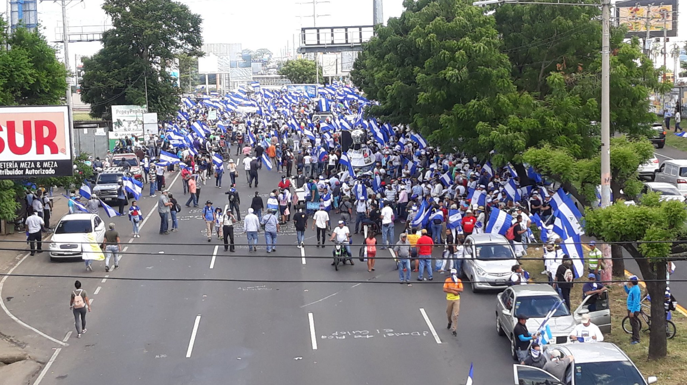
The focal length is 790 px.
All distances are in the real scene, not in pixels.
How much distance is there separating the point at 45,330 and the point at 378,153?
20.8m

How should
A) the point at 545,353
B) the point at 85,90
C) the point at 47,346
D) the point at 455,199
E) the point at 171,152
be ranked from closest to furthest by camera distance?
the point at 545,353, the point at 47,346, the point at 455,199, the point at 171,152, the point at 85,90

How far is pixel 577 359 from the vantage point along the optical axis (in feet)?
43.7

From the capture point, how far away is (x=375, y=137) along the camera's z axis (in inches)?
1674

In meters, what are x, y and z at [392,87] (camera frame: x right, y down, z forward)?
(2.19, -4.73, 35.81)

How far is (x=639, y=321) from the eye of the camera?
16.6 meters

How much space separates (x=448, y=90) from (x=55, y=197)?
20.7 metres

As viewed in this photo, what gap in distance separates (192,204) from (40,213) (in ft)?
23.9

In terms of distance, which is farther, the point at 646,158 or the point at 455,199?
the point at 455,199

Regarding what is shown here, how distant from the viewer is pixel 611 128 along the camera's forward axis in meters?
26.1

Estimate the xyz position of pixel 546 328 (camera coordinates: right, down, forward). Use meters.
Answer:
(4.02, 2.69, 15.66)

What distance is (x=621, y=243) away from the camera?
13.6 metres

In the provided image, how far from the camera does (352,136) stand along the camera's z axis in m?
46.1

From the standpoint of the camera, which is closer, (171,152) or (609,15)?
(609,15)

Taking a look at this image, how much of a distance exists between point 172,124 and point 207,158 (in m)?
20.4

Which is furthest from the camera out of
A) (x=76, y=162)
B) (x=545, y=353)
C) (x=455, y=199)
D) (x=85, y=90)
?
(x=85, y=90)

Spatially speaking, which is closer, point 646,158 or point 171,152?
point 646,158

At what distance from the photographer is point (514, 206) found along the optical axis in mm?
24172

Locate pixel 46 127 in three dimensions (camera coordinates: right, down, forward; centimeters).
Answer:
(-656, -144, 1748)

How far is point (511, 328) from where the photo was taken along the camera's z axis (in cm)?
1623

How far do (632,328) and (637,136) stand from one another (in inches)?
433

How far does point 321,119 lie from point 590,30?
114 feet

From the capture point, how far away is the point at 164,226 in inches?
1126
